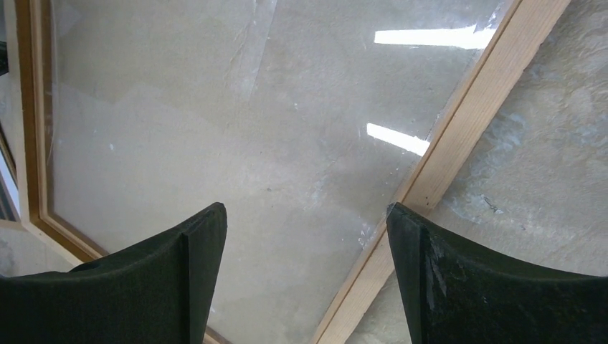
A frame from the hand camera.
Please estimate the fingertips' distance from the pane at pixel (249, 104). Give it in centimetres. Digits only.
=> 8.5
